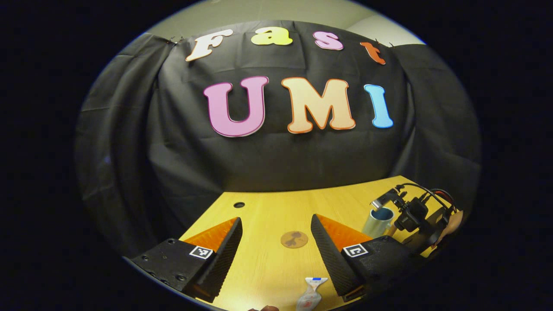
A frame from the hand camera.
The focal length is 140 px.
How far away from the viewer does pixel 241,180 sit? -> I'd say 72.2 centimeters.
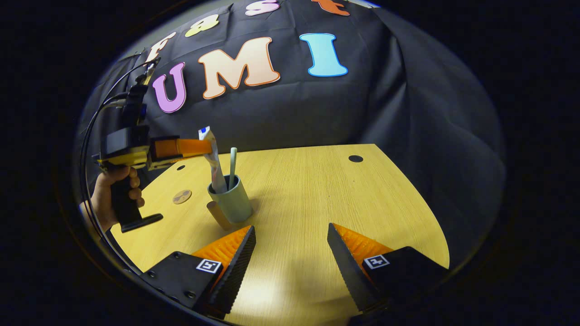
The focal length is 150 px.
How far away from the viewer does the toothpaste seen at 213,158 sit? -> I'd say 24.1 centimeters.
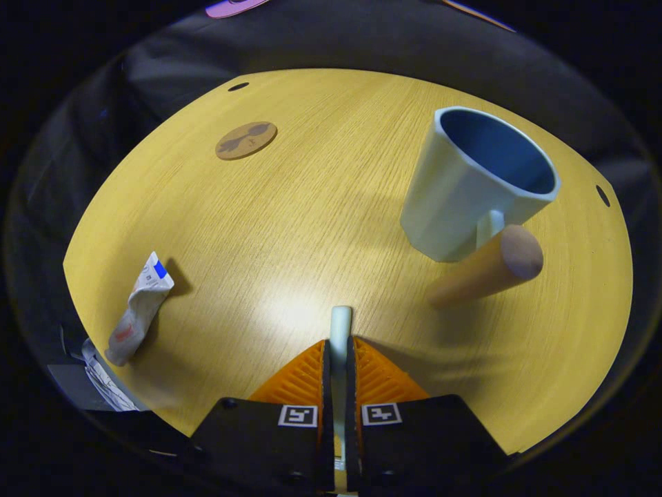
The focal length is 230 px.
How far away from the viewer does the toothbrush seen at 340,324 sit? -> I'd say 14.1 centimeters.
